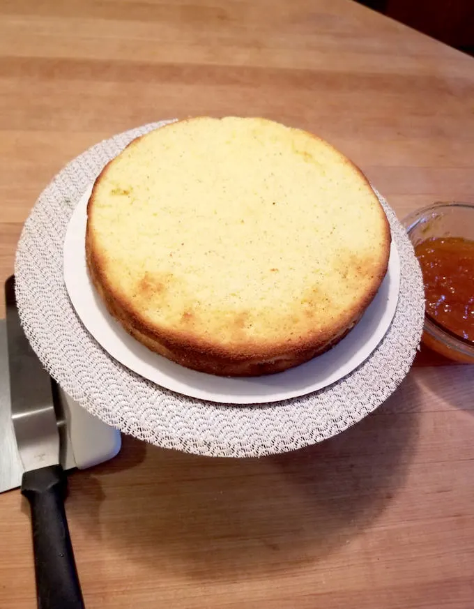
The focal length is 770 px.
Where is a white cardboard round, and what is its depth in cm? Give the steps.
Position in the image: (206, 381)
Edge pixels: (75, 309), (368, 356)
Size in the image = √((368 - 75)² + (356 - 309)²) = 297 px
True size ≈ 21.9 cm
Depth = focal length × true size / size in the image = 770 × 21.9 / 297 = 56.8 cm
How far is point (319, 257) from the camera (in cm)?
58.0
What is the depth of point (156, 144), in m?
0.63
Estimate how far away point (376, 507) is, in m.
0.61
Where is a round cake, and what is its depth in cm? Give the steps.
Position in the image: (234, 245)
Edge pixels: (88, 226), (387, 261)
Size in the image = √((387 - 88)² + (261 - 226)²) = 301 px
True size ≈ 22.7 cm
Depth = focal length × true size / size in the image = 770 × 22.7 / 301 = 58.1 cm
